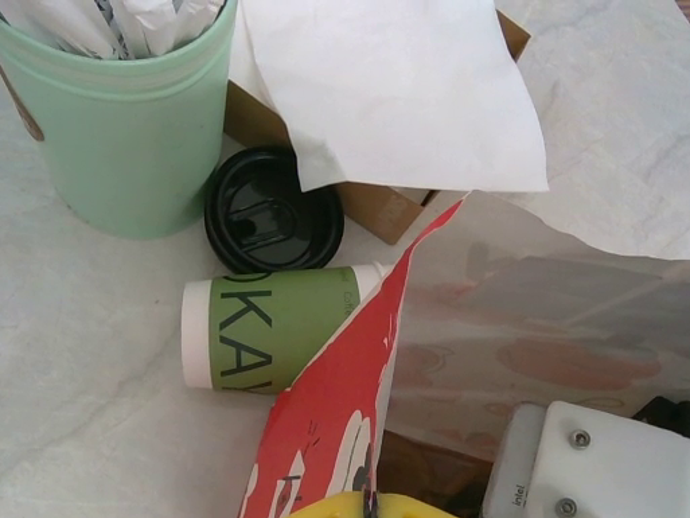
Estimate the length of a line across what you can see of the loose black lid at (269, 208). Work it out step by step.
True size: about 8.8 cm
Opposite edges: (205, 212), (341, 205)
Size in the image = sqrt((341 - 205)^2 + (212 - 205)^2) = 136 px
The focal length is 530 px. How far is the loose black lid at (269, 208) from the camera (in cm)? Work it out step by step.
Depth = focal length * true size / size in the image = 530 * 8.8 / 136 = 34.3 cm
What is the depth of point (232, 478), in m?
0.318
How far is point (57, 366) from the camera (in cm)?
30.7
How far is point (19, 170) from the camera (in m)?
0.331
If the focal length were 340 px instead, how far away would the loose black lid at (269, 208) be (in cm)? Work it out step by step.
Depth = focal length * true size / size in the image = 340 * 8.8 / 136 = 22.0 cm
